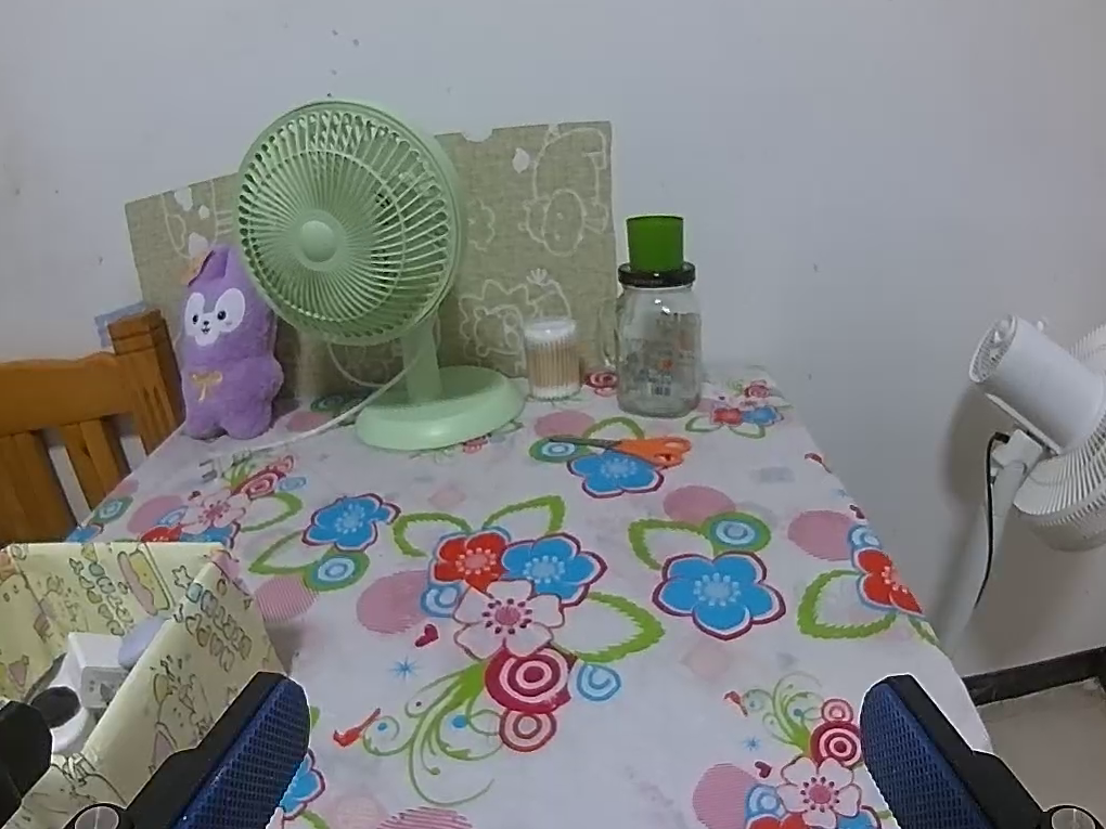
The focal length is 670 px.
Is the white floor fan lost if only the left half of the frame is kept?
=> Yes
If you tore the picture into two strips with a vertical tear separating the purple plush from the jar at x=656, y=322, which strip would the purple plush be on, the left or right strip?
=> Left
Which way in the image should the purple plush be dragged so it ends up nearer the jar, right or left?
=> Right
